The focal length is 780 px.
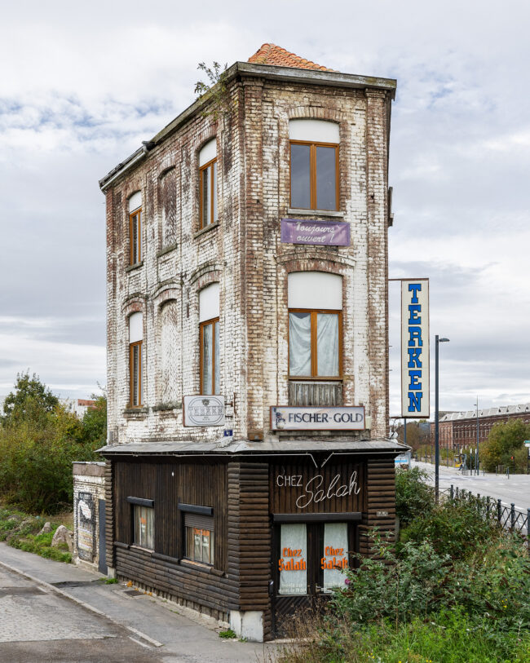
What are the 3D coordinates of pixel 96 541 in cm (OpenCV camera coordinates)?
(-489, 611, 2259)

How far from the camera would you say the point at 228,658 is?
537 inches

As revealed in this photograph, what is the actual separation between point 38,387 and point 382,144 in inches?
2022

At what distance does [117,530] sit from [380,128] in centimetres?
1259

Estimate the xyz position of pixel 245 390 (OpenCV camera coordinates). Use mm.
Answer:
(-405, 1191, 15773)

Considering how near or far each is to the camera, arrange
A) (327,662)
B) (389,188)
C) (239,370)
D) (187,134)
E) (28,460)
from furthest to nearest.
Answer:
(28,460)
(389,188)
(187,134)
(239,370)
(327,662)

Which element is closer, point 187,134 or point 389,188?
point 187,134

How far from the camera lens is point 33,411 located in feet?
166

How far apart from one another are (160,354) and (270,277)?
202 inches

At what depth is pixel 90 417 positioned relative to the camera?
4609cm

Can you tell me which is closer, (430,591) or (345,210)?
(430,591)

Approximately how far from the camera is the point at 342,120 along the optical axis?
657 inches

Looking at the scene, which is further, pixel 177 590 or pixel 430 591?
pixel 177 590

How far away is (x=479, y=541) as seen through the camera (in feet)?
57.3

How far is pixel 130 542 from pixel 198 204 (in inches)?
356

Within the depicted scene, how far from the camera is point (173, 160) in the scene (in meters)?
19.5

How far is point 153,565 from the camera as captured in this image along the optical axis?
62.0ft

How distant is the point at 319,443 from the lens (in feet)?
51.3

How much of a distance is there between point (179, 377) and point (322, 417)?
4475 millimetres

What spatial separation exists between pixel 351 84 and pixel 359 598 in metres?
10.6

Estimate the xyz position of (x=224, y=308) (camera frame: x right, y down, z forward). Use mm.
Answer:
(-869, -491, 16734)

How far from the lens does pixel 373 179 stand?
16.7 meters

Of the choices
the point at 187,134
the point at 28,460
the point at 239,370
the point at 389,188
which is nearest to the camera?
the point at 239,370
